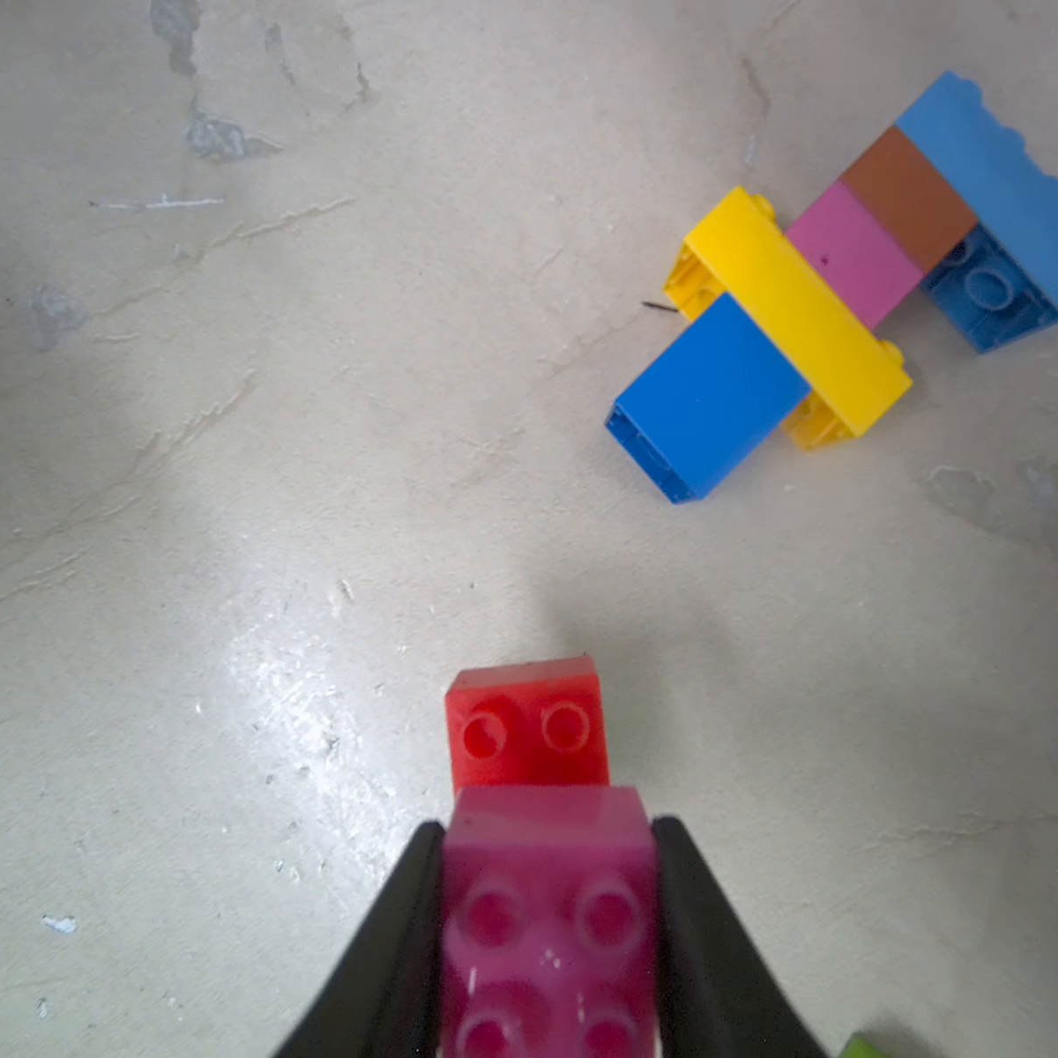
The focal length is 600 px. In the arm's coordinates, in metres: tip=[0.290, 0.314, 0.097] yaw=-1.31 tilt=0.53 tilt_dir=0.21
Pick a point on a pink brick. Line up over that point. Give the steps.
Pink brick: pixel (547, 850)
Where the gripper would land: (555, 863)
Error right in the picture ≈ -0.002 m
Error up in the picture ≈ 0.010 m
Picture right, in the arm's axes = (cos(yaw), sin(yaw)) = (cos(-1.31), sin(-1.31)) = (0.258, -0.966)
Picture up, in the arm's axes = (-sin(yaw), cos(yaw)) = (0.966, 0.258)
Move = error right × picture right + error up × picture up = -0.002 × (0.258, -0.966) + 0.010 × (0.966, 0.258) = (0.009, 0.005) m
New position = tip + move = (0.290, 0.314) + (0.009, 0.005) = (0.299, 0.319) m
Length of the move = √(0.009² + 0.005²) = 0.010 m
Lined up before the move (within 0.02 m)? 0.010 < 0.02, so yes
